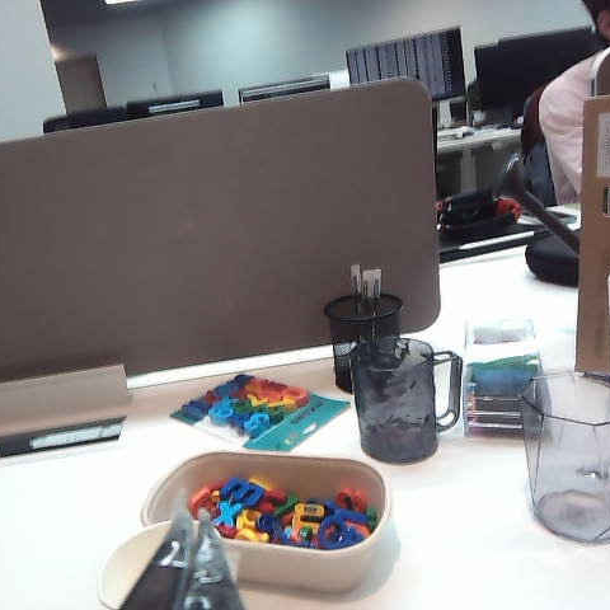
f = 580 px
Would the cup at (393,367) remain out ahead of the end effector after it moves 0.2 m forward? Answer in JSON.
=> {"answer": true}
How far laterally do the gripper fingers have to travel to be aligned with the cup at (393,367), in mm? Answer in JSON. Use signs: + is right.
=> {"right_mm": 133}
